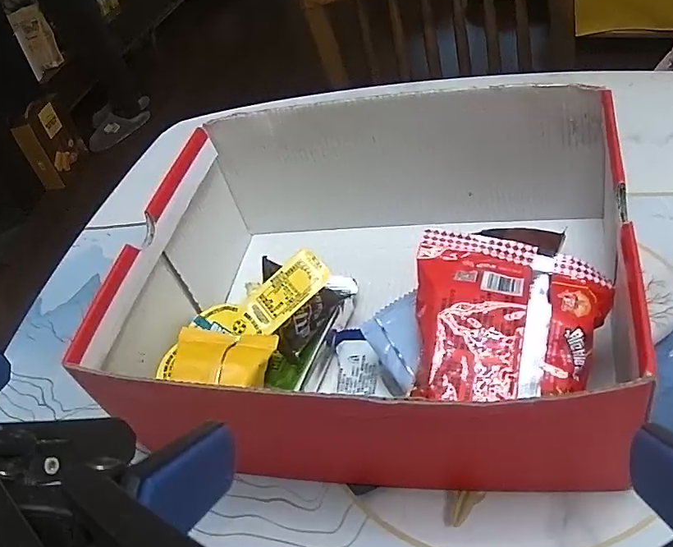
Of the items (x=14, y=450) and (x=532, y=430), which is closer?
(x=14, y=450)

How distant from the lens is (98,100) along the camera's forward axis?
2.73 metres

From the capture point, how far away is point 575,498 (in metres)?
0.28

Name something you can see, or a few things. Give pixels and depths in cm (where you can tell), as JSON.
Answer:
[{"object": "green packet", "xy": [288, 372], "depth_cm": 36.0}, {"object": "dark wrapper", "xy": [526, 241]}]

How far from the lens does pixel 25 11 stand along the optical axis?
2.25 metres

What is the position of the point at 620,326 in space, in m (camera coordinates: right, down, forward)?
(0.144, 0.027, 0.286)

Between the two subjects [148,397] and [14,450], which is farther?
[148,397]

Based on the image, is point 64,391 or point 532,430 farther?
point 64,391

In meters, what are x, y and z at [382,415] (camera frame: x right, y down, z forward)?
(0.017, 0.056, 0.240)

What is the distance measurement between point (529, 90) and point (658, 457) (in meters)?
0.29

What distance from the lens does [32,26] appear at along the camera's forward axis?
2.28 meters

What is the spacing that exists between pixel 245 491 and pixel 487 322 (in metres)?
0.18

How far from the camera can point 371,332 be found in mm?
331

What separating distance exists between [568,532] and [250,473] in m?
0.18

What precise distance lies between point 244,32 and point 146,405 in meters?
2.97

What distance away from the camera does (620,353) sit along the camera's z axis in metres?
0.29

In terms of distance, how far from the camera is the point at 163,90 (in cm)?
269.6

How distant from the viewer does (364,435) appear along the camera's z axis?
0.862 feet
